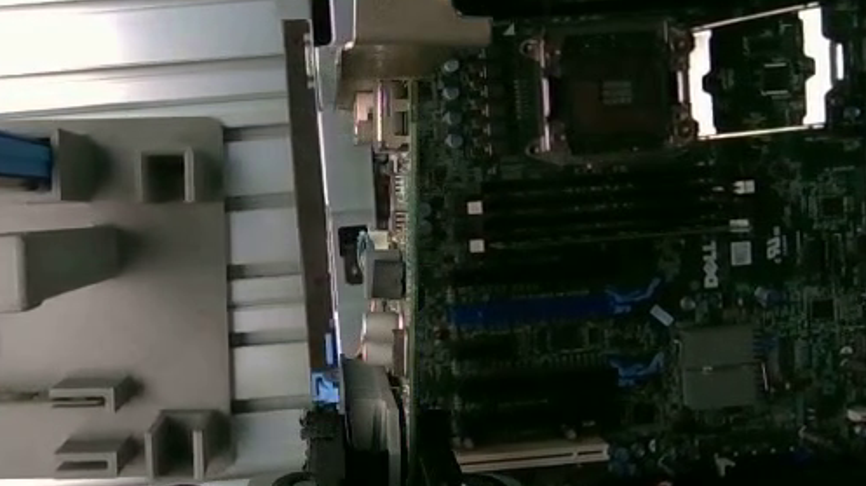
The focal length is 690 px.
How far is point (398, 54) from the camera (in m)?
0.127
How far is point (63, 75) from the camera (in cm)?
39.3
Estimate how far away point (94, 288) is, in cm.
39.5
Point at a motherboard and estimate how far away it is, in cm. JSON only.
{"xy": [640, 276], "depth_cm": 38.4}
